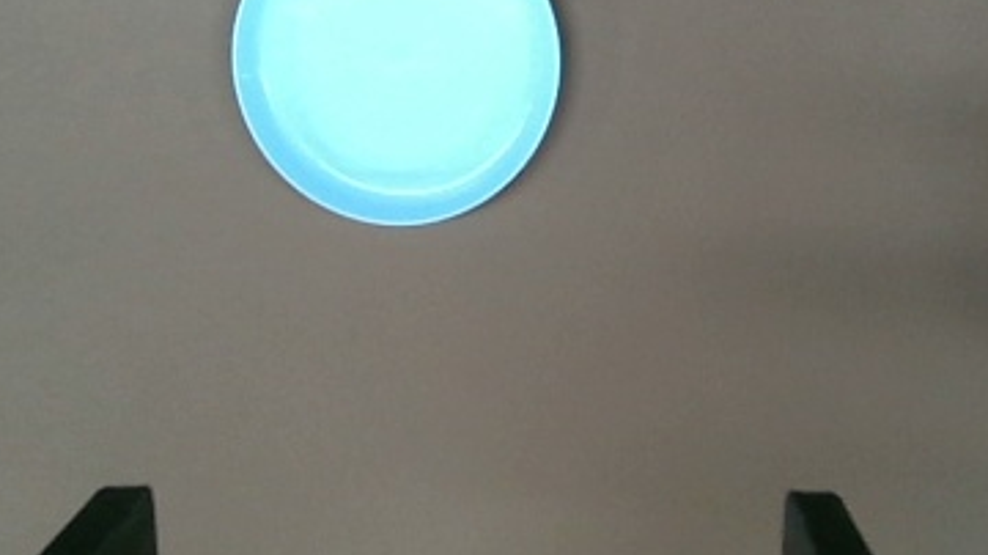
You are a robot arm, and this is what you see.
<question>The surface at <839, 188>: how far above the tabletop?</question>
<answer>It's 0.000 m up.</answer>
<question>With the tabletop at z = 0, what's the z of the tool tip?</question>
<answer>The tips are 0.449 m up.</answer>
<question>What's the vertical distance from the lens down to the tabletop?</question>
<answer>The camera is at 0.601 m.</answer>
